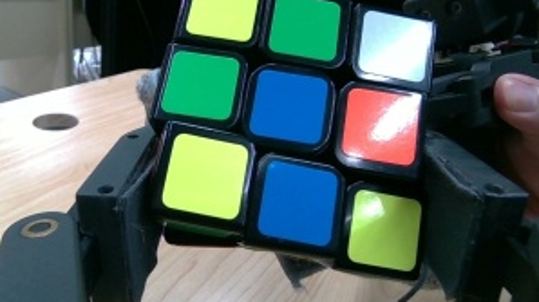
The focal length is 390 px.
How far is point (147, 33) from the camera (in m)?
1.534
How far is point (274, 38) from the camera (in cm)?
8.1
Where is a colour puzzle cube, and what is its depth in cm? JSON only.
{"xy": [295, 80], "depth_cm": 8.0}
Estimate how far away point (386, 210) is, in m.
0.078
